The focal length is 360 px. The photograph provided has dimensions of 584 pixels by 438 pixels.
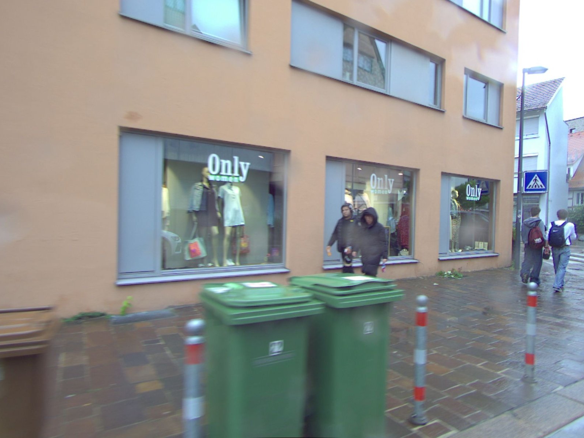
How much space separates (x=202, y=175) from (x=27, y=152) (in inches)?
104

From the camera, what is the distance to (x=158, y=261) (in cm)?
614

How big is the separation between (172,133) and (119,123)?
0.80 meters

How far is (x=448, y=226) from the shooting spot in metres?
10.7

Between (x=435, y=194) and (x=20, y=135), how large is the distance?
8673mm

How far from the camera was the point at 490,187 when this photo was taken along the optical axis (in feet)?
37.0

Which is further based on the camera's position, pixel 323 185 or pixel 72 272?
pixel 323 185

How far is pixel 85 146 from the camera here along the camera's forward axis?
5095mm

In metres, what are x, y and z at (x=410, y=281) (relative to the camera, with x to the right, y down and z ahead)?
(2.92, 1.46, 8.73)

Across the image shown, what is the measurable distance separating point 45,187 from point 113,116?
4.28ft

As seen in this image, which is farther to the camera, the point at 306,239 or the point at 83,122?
the point at 306,239

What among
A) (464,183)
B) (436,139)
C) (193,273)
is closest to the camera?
(193,273)

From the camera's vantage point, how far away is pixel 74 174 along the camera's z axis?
16.5ft

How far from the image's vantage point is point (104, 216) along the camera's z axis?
5242mm

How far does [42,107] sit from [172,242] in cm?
281

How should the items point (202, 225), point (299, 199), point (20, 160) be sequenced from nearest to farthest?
point (20, 160) < point (202, 225) < point (299, 199)

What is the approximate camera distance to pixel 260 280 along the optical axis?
6670 millimetres

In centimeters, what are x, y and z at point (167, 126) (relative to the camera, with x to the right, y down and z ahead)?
(-195, -140, 571)

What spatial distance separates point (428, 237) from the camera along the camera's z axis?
9.35 m

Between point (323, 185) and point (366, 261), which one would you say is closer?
point (366, 261)

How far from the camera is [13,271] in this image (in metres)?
4.68

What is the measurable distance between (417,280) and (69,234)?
7.56 meters

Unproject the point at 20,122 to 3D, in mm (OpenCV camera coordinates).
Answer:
(-3495, -1204, 4713)
